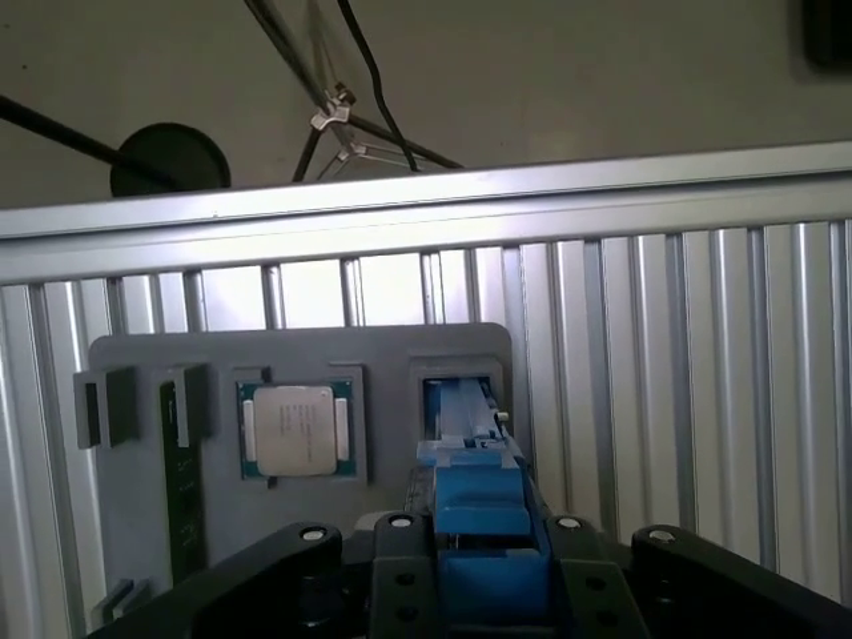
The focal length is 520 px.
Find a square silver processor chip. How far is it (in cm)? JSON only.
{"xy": [294, 416], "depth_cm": 23.9}
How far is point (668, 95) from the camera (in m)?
1.049
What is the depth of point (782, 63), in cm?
104.5
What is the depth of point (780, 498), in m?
0.260
